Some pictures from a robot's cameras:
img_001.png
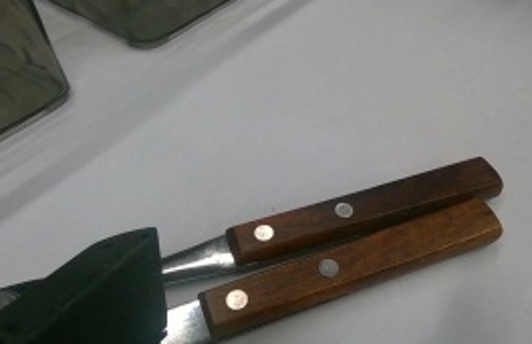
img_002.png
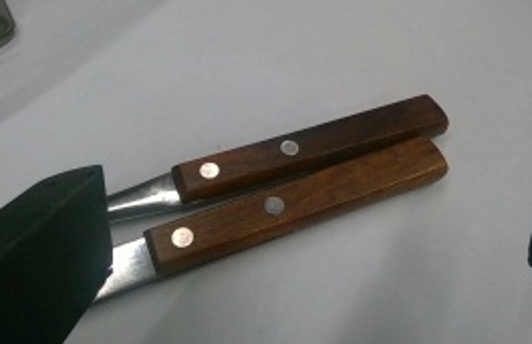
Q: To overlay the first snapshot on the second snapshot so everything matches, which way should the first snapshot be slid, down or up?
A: Up.
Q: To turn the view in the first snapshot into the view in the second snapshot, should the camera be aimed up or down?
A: Down.
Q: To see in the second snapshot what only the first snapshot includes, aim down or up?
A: Up.
